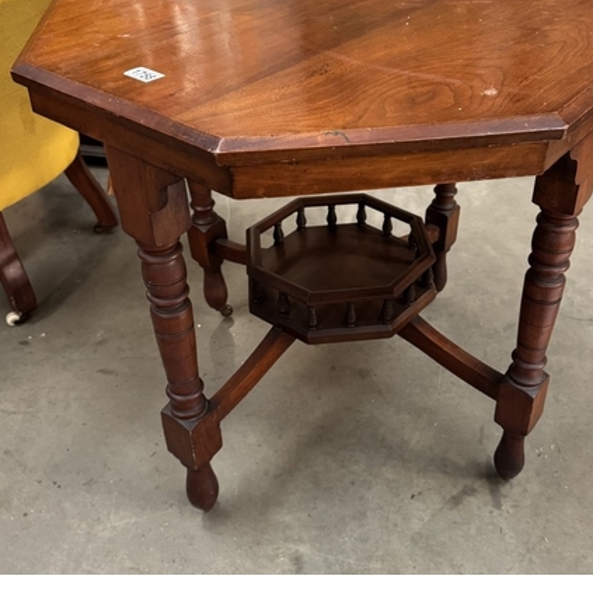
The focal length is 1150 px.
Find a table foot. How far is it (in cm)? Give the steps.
Position in the image: (202, 487)
Endpoints: (199, 468), (205, 510)
Span in pixels = √((205 − 199)² + (510 − 468)²) = 42 px
Actual span ≈ 6.8 cm
Distance from the camera = focal length × actual span ÷ span in pixels = 1150 × 6.8 ÷ 42 = 186.2 cm
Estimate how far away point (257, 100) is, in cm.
147.6
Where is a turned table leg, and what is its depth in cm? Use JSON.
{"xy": [546, 286], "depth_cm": 171.3}
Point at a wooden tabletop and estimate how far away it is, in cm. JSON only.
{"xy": [338, 49], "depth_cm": 161.7}
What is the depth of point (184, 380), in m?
1.732
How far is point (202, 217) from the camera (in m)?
2.156
